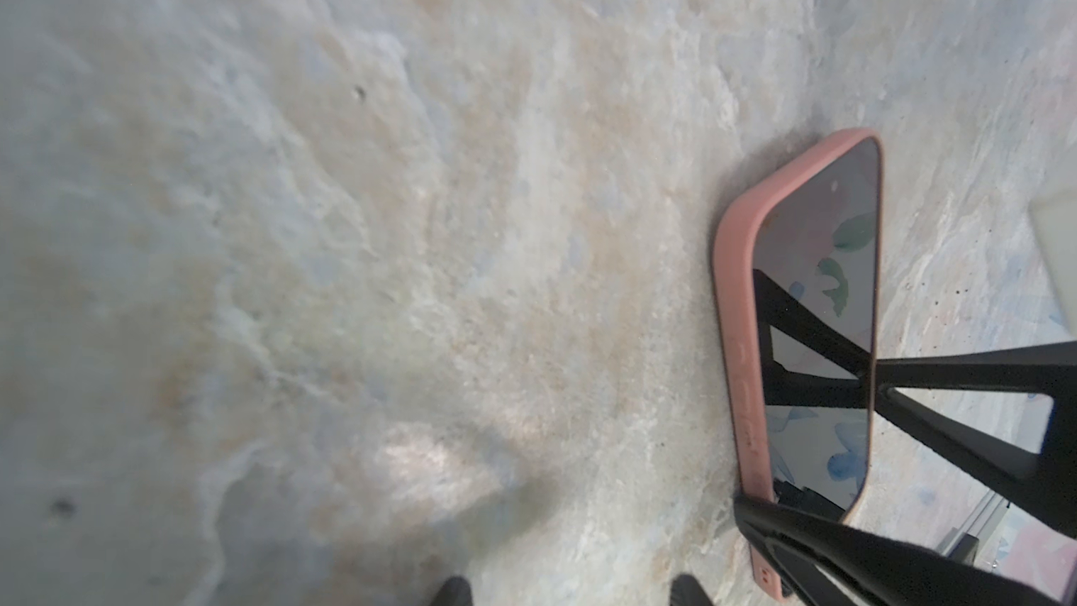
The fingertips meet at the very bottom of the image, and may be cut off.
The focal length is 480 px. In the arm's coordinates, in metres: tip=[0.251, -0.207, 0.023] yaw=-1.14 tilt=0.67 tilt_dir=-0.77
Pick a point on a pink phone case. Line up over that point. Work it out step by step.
Pink phone case: pixel (744, 217)
Spot straight below the gripper: (524, 558)
Gap right in the picture: about 0.058 m
Gap up in the picture: about 0.069 m
Picture right, in the arm's axes = (cos(yaw), sin(yaw)) = (cos(-1.14), sin(-1.14)) = (0.418, -0.909)
Picture up, in the arm's axes = (-sin(yaw), cos(yaw)) = (0.909, 0.418)
Move = gap right * picture right + gap up * picture up = 0.058 * (0.418, -0.909) + 0.069 * (0.909, 0.418) = (0.087, -0.024) m
Target = tip + move = (0.251, -0.207) + (0.087, -0.024) = (0.338, -0.231) m
Distance to move = sqrt(0.087^2 + (-0.024)^2) = 0.090 m
Lined up before the move (within 0.02 m)? 0.090 >= 0.02, so no
